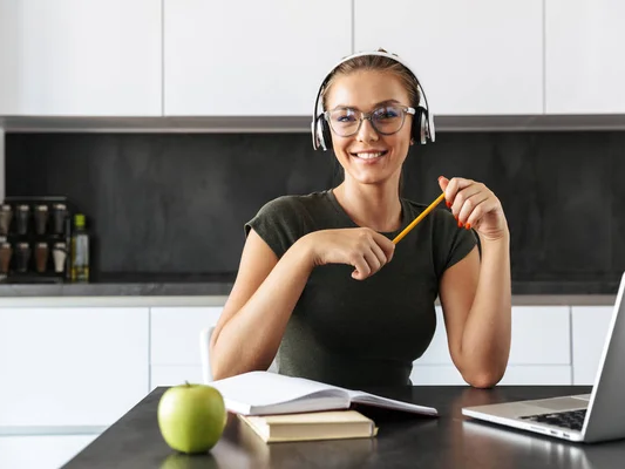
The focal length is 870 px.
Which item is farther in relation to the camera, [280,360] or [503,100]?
[503,100]

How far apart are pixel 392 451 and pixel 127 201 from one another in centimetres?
269

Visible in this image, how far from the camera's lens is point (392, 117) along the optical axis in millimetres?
1666

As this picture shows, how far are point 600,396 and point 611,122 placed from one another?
257 cm

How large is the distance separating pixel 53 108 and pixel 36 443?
1.18 meters

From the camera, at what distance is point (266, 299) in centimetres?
150

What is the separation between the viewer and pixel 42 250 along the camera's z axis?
335 centimetres

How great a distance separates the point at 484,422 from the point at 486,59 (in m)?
2.20

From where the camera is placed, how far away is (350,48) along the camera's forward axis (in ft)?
10.3

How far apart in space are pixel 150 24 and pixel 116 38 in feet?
0.44

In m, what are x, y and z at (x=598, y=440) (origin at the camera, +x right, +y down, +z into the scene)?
(0.35, 0.25, 1.06)

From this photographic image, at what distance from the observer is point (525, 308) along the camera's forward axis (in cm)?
289

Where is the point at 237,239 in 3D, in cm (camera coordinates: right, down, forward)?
(-31, 2, 356)

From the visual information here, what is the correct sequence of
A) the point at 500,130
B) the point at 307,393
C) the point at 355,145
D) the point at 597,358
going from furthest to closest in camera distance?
the point at 500,130, the point at 597,358, the point at 355,145, the point at 307,393

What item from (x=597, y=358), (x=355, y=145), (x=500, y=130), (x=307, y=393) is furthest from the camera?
(x=500, y=130)

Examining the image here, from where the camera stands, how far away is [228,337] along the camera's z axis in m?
1.53

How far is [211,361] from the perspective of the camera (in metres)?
1.59

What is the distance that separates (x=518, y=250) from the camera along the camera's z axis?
11.6ft

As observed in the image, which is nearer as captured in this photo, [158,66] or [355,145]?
[355,145]

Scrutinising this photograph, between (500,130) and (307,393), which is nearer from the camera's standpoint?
(307,393)

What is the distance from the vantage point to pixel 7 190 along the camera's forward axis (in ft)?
11.5

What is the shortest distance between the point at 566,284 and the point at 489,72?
0.82 meters

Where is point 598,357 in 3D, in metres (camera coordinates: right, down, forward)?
(0.94, 0.40, 2.87)
